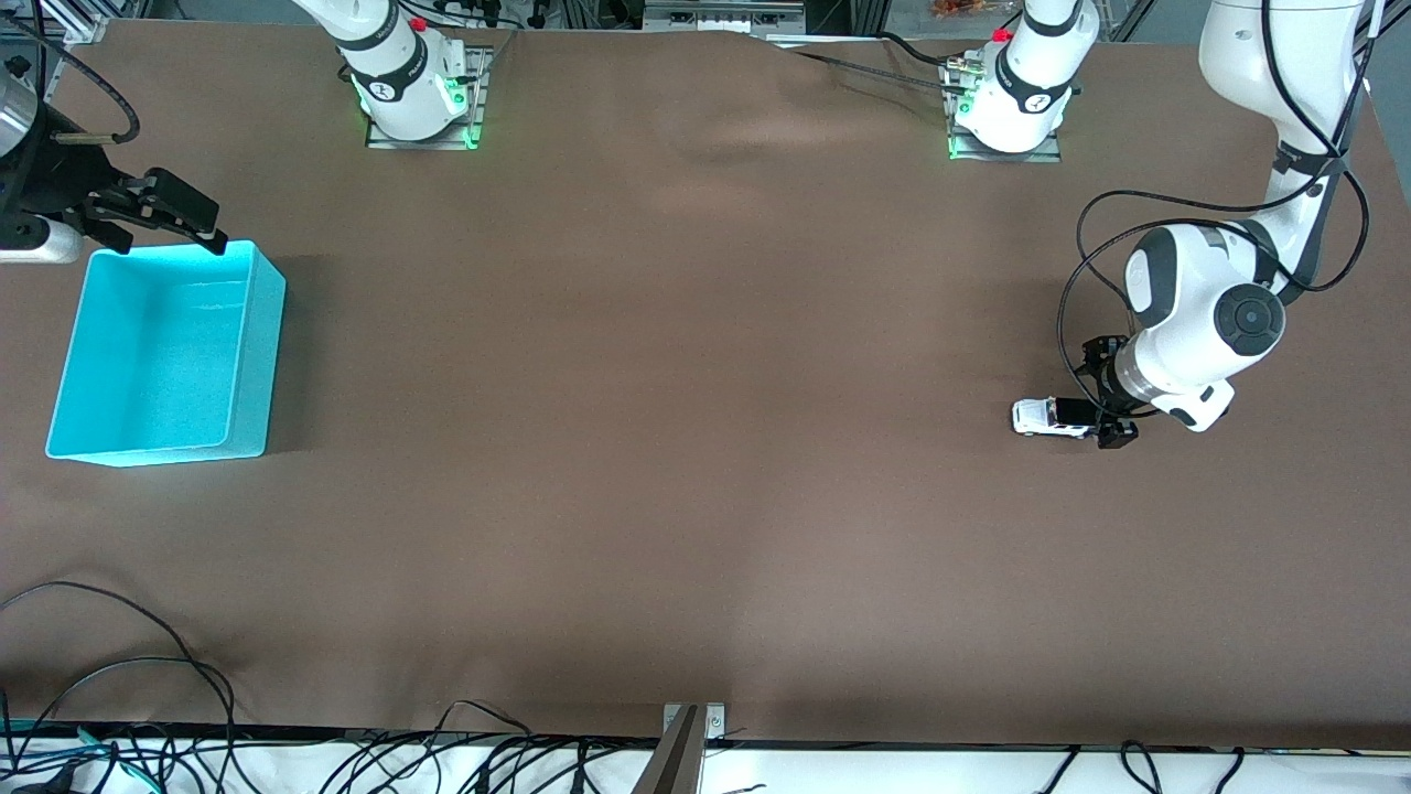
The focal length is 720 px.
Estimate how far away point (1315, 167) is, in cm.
69.9
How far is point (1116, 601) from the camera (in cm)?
101.1
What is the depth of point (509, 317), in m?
1.146
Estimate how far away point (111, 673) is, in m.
0.981
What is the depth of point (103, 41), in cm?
133.0
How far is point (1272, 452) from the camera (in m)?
1.080
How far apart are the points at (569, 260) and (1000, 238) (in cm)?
71.3
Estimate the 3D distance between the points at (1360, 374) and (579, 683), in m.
1.276
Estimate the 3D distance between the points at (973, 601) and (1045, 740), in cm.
19.3
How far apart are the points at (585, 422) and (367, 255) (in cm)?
47.4
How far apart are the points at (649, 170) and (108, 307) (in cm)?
86.6
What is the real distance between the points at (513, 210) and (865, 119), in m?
0.627
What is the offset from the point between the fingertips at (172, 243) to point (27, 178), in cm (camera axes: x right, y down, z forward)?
1.3, -1.3, -15.7
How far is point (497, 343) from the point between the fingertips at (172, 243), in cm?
49.7
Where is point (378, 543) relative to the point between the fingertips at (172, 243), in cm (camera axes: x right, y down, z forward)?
2.8, 35.3, 36.2
